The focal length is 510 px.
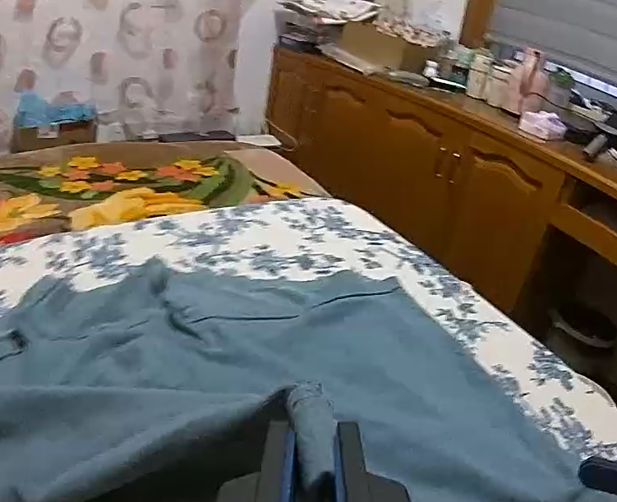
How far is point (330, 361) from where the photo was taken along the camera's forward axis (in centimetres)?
31.9

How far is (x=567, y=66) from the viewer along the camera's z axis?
1.576 meters

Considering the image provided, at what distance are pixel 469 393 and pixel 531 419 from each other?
0.046 m

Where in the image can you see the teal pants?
[157,387]

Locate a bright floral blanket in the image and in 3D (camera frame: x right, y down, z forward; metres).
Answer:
(34, 206), at (-0.622, -0.115, 1.029)

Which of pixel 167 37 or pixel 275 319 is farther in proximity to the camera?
pixel 167 37

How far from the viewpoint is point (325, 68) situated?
1.956 metres

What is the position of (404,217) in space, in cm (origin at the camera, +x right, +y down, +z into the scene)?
(33.2, -12.0, 173.3)

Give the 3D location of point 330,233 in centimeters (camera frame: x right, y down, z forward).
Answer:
(2.1, -1.7, 48.9)

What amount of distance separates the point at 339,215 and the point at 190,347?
265 millimetres

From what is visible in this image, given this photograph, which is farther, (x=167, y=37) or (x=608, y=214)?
(x=167, y=37)

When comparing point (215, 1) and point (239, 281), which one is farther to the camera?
point (215, 1)

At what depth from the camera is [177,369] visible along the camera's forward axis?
281mm

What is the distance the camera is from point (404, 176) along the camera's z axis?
170.0 centimetres

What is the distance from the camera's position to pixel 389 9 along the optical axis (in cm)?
199.3

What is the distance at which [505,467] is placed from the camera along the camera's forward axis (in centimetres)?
25.3

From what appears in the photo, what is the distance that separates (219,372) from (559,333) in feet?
4.687

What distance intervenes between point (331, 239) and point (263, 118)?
2024 millimetres

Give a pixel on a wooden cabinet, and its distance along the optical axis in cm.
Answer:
[435,172], 157.6 cm

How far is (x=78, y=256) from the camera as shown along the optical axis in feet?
1.261
